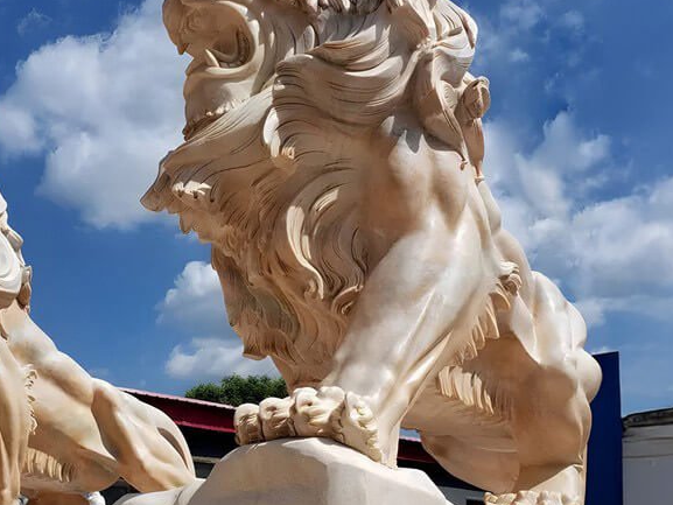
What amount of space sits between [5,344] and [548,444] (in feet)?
4.63

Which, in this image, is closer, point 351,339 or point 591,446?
point 351,339

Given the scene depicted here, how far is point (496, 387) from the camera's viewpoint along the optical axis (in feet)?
7.03

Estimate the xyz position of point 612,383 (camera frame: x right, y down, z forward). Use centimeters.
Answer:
(249, 120, 1091)

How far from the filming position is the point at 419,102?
64.1 inches

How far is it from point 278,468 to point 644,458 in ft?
39.0

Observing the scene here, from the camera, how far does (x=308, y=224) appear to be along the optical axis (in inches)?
63.7

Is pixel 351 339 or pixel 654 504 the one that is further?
pixel 654 504

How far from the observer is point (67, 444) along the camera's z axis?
2981mm

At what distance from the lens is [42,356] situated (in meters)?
2.99

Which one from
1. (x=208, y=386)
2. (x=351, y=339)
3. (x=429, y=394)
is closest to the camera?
(x=351, y=339)

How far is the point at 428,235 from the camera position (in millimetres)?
1574

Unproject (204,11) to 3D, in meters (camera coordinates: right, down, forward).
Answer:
(-0.19, -0.34, 1.62)

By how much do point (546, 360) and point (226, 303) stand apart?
62cm

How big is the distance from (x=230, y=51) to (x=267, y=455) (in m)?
0.70

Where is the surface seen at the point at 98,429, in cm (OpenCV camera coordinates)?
(-64, 48, 303)

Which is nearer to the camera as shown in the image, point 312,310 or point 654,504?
point 312,310

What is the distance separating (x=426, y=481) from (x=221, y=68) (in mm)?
686

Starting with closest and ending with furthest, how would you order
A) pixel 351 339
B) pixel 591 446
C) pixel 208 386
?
pixel 351 339
pixel 591 446
pixel 208 386

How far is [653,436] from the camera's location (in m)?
12.3

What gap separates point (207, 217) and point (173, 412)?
847 centimetres

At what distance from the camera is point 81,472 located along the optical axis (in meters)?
3.01

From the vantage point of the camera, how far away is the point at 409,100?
164 centimetres
